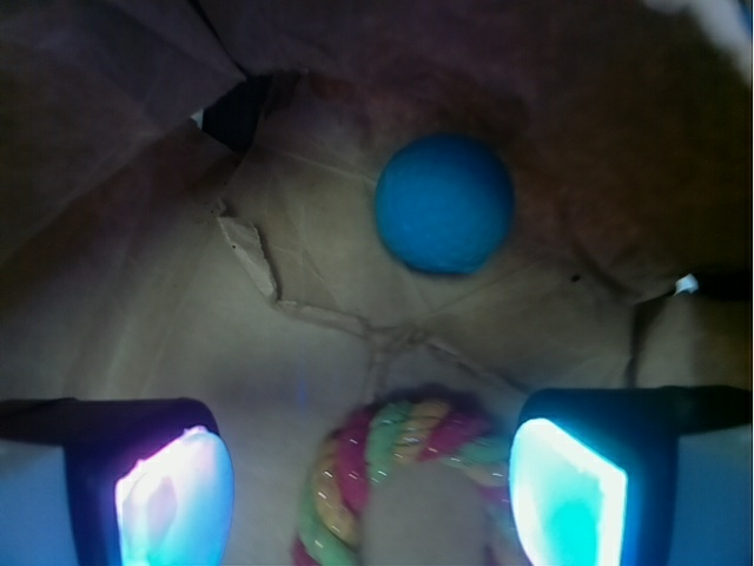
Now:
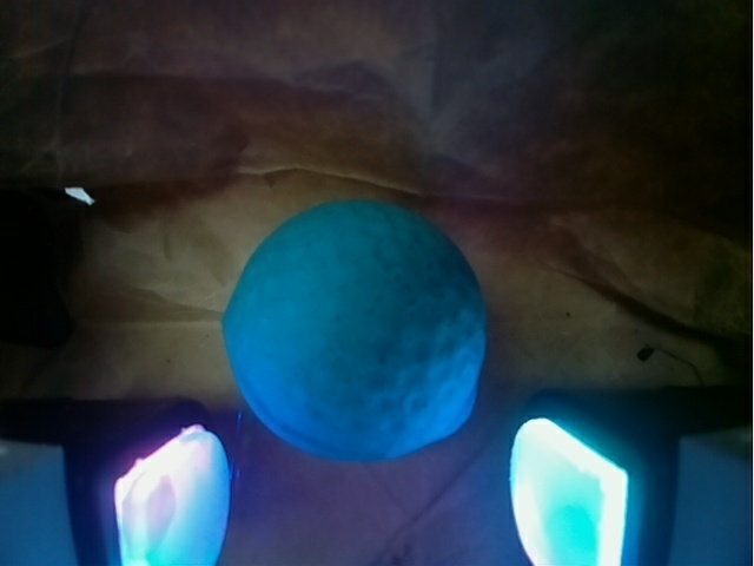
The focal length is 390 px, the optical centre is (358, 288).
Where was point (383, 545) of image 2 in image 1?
[414, 320]
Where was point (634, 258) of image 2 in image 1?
[592, 224]
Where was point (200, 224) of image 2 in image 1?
[367, 110]
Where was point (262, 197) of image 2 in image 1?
[411, 110]
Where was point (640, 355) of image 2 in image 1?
[572, 279]
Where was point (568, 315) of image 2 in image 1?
[544, 244]
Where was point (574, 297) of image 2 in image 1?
[552, 236]
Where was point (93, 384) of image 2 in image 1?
[265, 184]
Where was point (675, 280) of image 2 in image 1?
[607, 243]
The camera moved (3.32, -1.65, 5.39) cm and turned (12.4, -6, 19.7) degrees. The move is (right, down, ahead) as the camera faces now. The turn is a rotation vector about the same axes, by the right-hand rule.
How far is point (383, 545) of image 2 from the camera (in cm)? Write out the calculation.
In image 1: (414, 320)
Lens distortion: too large to triangulate
Estimated depth ~ 6.4 cm
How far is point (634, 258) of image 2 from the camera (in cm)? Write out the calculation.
In image 1: (592, 224)
Lens distortion: too large to triangulate
Estimated depth ~ 6.8 cm
